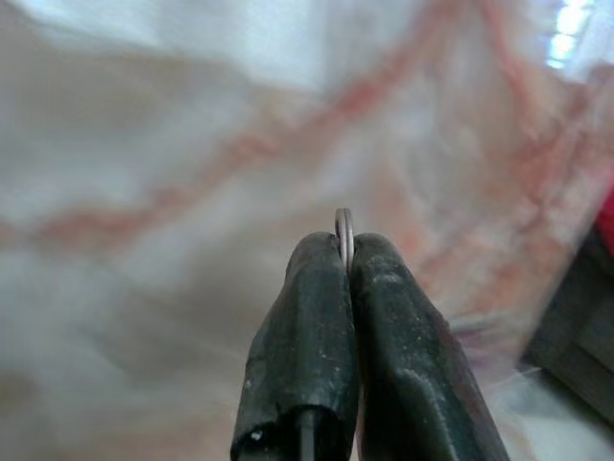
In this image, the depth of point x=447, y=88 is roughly 264 millimeters.
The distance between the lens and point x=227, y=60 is 164 millimeters.
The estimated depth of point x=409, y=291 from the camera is 68 millimeters.
